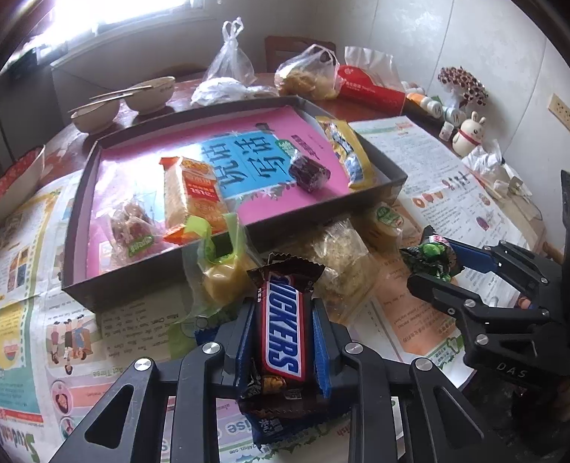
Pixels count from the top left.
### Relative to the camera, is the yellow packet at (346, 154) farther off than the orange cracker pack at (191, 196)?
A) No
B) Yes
B)

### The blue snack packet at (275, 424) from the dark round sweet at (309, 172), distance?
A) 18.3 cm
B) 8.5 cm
A)

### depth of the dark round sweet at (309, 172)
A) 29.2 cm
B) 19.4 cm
B)

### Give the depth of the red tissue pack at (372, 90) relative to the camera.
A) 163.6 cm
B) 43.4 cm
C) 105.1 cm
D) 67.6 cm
B)

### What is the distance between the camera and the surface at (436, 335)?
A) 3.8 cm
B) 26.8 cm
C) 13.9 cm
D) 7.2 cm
C)

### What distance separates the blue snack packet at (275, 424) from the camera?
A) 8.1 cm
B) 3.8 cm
A)

